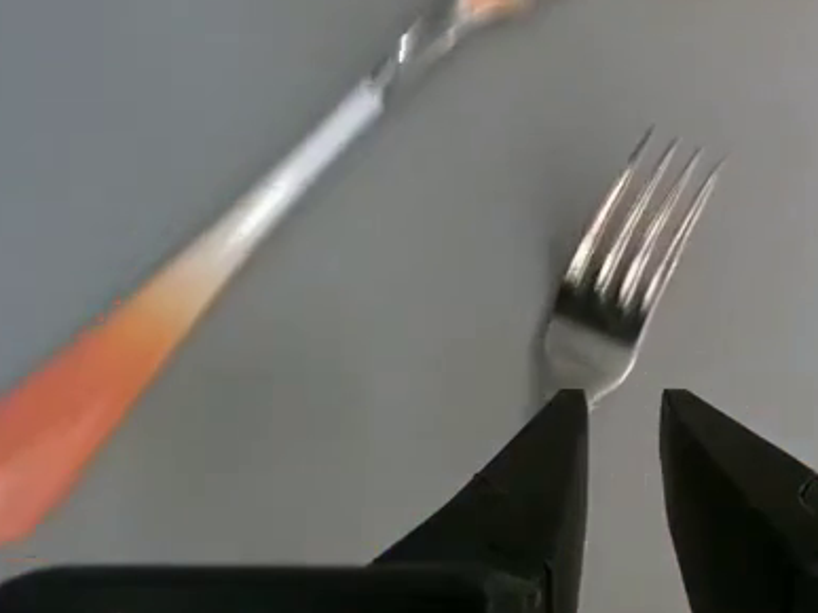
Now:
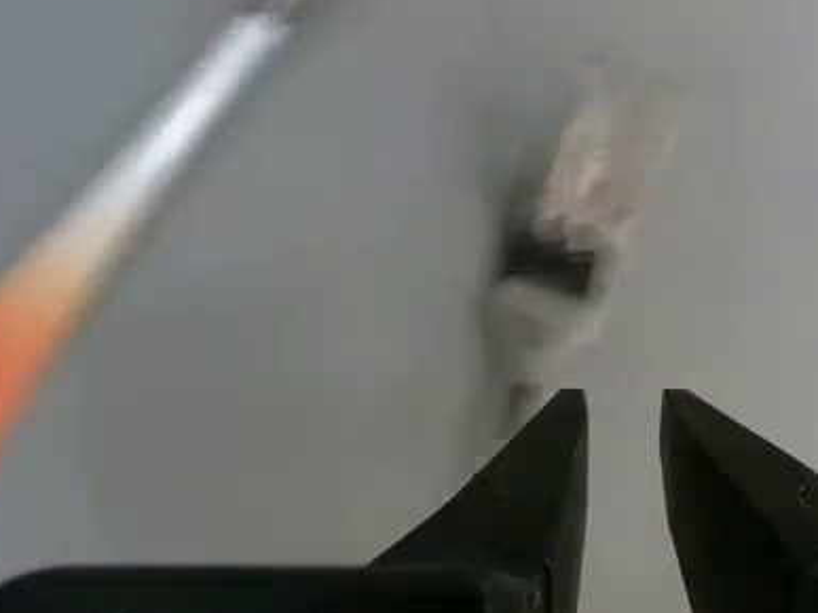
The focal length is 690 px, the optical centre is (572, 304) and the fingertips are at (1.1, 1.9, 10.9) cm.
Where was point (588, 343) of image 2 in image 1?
[624, 379]
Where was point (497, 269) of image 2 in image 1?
[545, 320]
